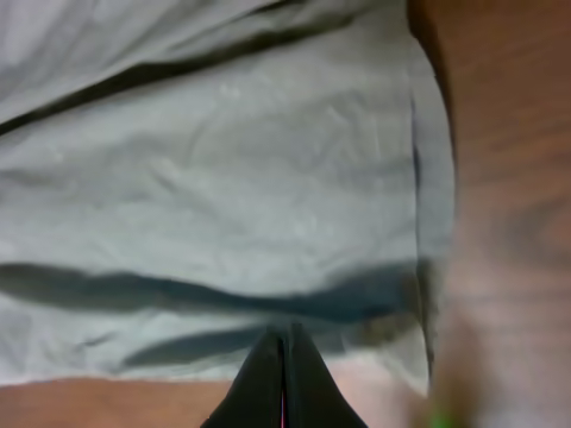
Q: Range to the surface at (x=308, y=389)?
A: 63 mm or so.
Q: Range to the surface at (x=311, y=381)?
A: 65 mm or so.
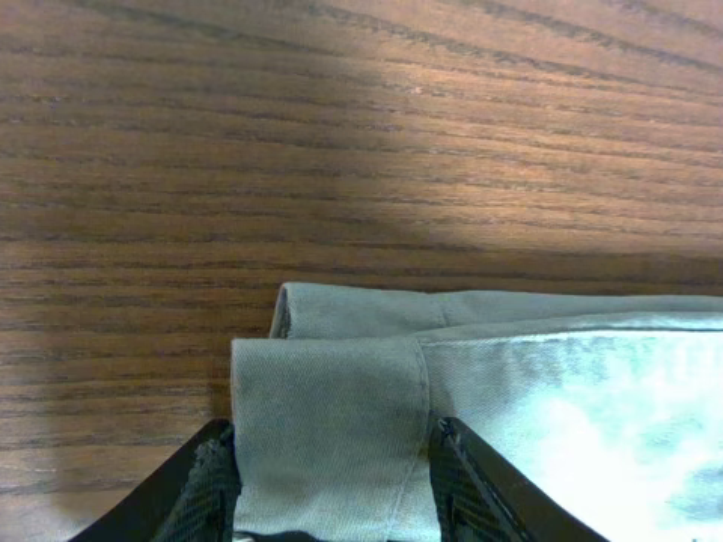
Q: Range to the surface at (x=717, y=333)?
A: 133 mm or so.
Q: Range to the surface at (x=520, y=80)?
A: 143 mm or so.
